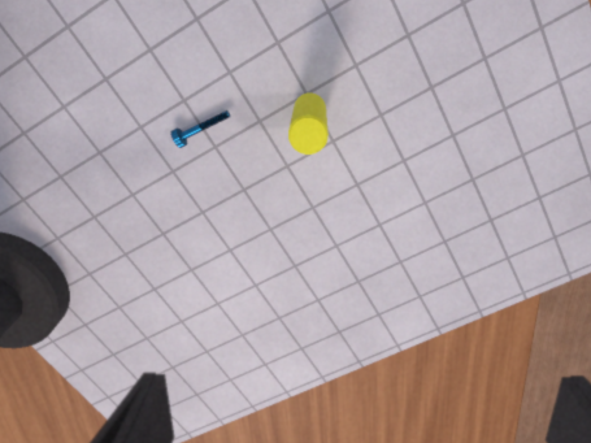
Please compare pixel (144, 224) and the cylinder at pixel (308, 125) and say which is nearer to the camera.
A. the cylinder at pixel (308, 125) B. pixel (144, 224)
A

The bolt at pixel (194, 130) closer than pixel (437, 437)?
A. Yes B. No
A

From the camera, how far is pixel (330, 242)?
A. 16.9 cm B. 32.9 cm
B

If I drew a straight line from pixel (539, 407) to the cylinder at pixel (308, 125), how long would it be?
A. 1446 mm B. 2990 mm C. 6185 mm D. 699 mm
A

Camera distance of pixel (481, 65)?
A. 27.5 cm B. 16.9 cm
A

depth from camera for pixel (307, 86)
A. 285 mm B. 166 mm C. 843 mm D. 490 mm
A

